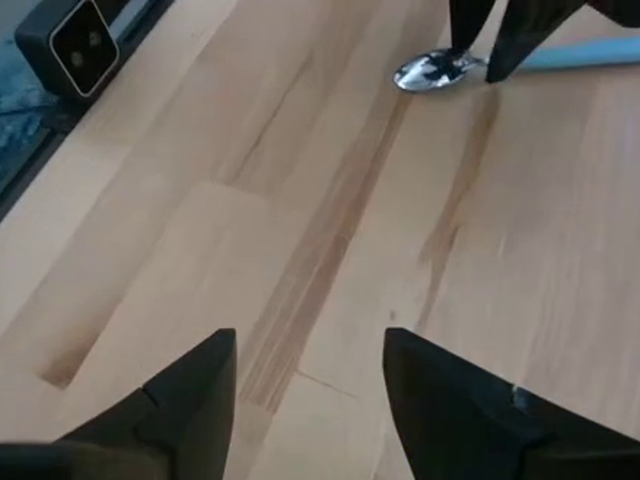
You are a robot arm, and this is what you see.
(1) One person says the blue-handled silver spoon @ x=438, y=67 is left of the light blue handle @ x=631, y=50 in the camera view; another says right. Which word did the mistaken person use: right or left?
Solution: right
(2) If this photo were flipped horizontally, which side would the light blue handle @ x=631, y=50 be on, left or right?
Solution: left
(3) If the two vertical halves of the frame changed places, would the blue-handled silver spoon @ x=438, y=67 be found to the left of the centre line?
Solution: yes
